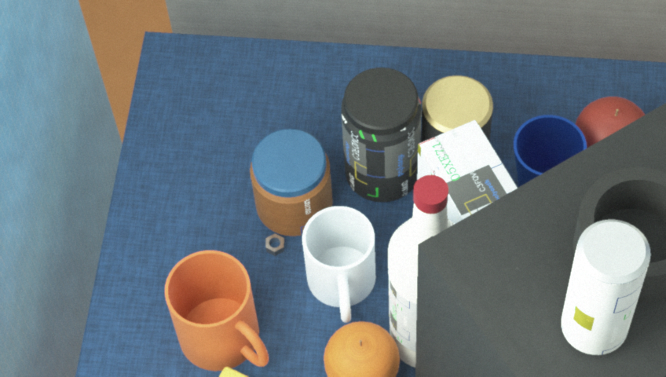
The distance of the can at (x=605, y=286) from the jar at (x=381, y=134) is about 47 centimeters.
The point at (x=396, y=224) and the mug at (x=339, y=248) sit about 7 centimeters from each other.
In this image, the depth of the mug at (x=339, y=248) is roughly 160 centimeters.
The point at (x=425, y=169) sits 148 centimeters from the camera.
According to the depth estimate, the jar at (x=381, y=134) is 152 centimeters from the camera.
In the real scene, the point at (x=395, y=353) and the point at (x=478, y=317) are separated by 29 centimeters, point to point.
